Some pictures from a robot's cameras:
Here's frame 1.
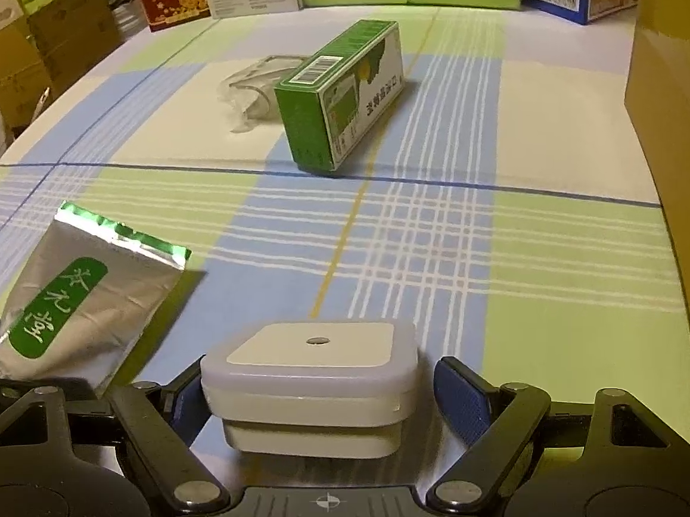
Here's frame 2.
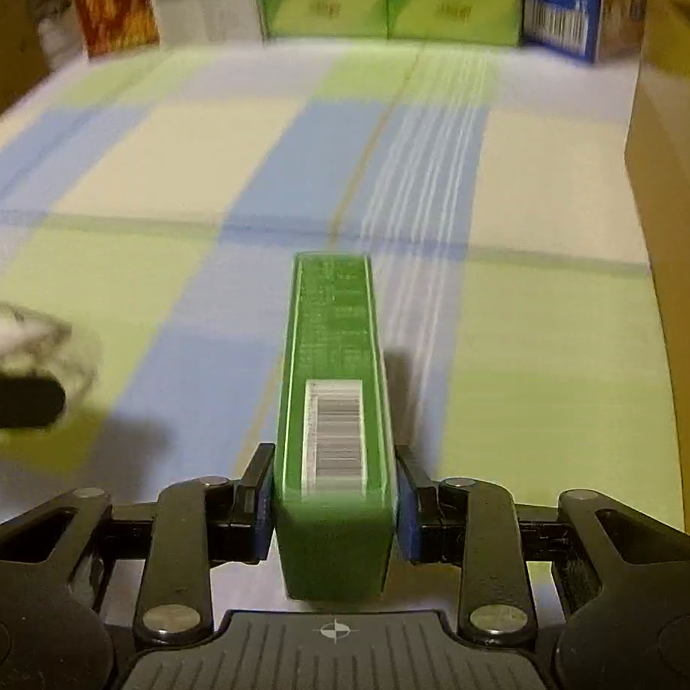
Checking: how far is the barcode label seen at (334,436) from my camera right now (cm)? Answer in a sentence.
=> It's roughly 12 cm from the lens.
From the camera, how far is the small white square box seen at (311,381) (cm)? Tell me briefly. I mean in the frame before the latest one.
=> Roughly 10 cm from the viewpoint.
